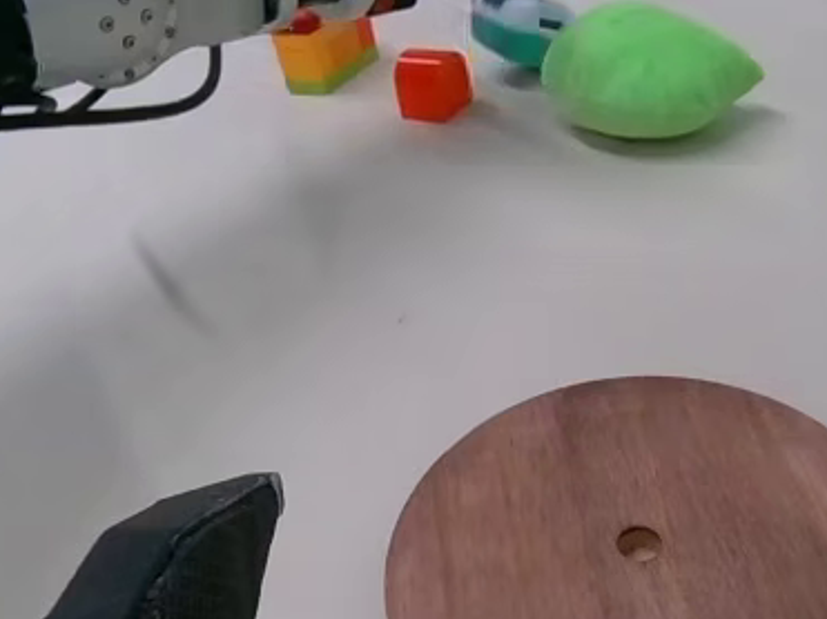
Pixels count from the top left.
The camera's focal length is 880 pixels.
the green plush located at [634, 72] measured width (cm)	8.9
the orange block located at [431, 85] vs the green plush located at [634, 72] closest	green plush
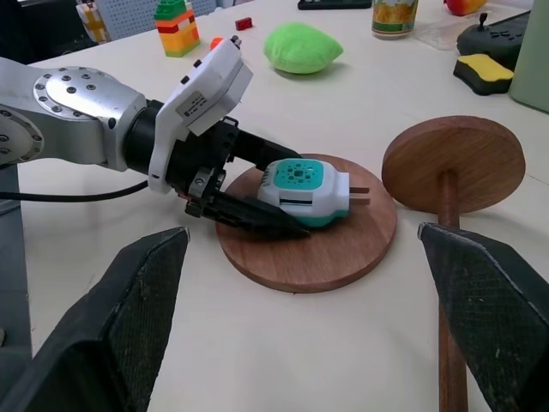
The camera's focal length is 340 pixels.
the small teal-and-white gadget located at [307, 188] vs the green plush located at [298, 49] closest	small teal-and-white gadget
